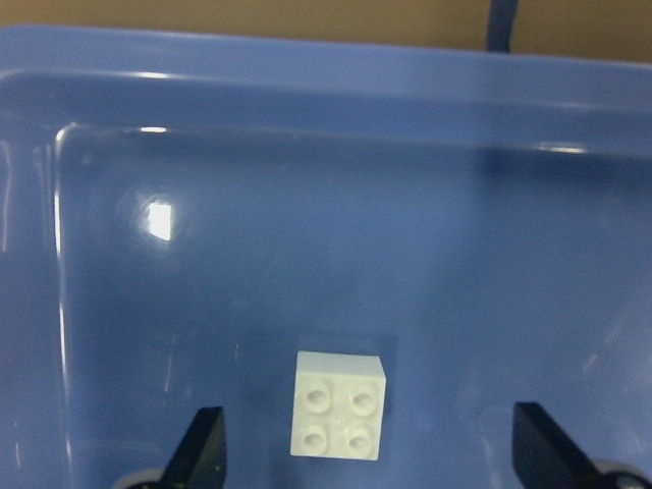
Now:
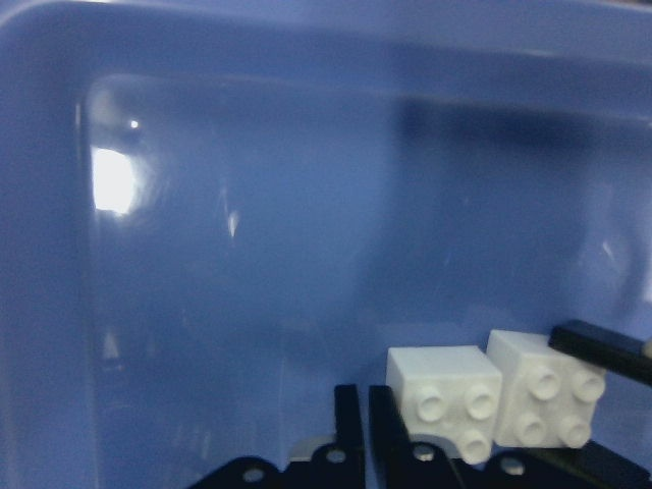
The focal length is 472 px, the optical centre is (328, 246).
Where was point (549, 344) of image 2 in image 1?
moved
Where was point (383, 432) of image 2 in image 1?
on the gripper
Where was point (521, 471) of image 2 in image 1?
on the gripper
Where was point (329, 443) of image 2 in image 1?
on the gripper
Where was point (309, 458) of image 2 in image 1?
on the gripper
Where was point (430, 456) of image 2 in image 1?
on the gripper
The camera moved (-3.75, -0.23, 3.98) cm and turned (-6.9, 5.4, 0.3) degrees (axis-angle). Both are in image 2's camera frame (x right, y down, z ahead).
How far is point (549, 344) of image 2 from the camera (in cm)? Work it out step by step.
Same point in image 1: it moved, so can't triangulate
Depth ≈ 15.8 cm
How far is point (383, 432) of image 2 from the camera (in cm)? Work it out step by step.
Same point in image 1: it moves with the camera, so can't triangulate
Depth ≈ 12.8 cm
